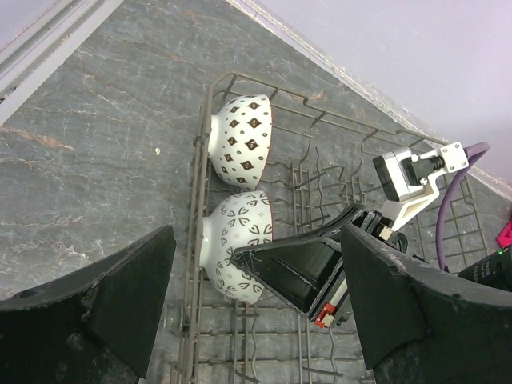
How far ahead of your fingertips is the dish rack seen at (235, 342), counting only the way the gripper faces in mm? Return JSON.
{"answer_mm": 13}
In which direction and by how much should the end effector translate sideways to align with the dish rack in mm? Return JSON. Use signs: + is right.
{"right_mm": -26}
